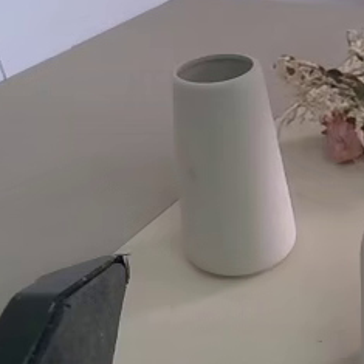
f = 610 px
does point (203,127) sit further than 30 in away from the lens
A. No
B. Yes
A. No
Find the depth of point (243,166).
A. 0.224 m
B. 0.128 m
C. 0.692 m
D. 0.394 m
D. 0.394 m
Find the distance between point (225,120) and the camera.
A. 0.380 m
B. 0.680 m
A. 0.380 m
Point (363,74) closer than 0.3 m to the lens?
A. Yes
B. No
B. No
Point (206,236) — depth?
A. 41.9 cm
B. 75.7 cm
A. 41.9 cm
